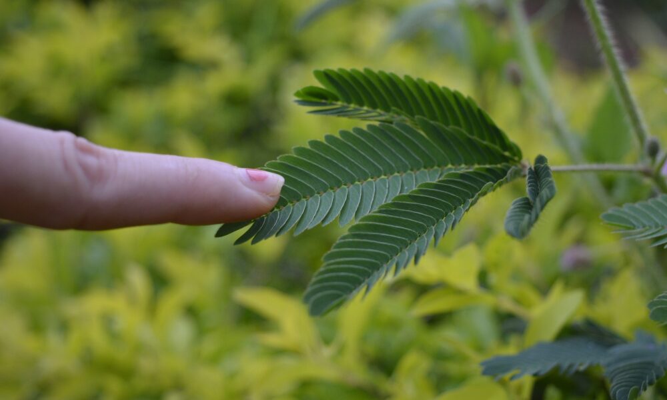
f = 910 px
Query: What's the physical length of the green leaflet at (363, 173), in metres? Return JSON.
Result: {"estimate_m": 0.05}
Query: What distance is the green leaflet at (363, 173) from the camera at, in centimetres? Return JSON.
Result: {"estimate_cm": 15}
